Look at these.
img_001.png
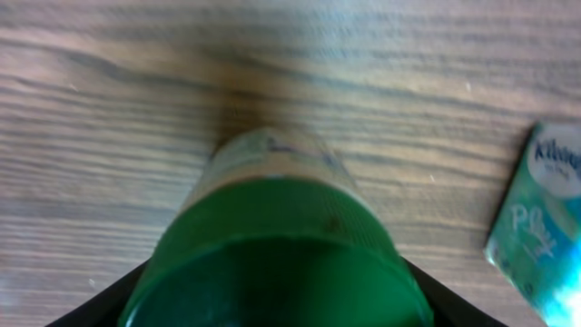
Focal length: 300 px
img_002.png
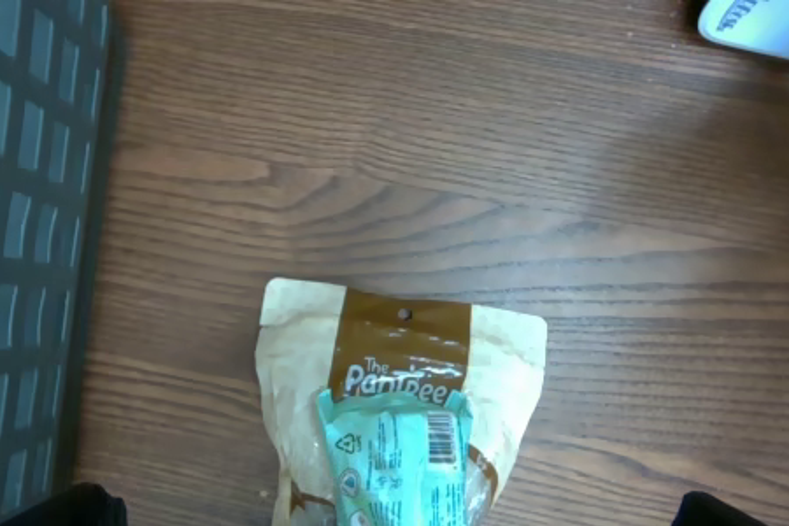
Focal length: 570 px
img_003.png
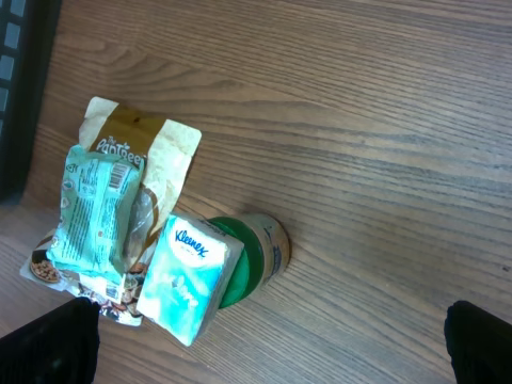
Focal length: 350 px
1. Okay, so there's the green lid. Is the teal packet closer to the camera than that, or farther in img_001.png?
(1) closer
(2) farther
2
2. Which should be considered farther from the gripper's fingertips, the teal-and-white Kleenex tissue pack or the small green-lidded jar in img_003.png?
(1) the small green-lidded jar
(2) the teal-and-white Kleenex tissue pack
1
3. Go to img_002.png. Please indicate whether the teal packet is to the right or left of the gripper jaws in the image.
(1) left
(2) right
2
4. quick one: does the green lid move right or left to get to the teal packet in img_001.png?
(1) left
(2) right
2
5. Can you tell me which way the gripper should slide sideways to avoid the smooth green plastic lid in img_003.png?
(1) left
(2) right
2
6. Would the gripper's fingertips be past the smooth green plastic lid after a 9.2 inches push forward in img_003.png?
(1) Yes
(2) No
1
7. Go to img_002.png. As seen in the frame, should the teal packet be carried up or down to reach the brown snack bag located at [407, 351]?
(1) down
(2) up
2
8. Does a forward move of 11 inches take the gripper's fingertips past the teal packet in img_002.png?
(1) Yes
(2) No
1
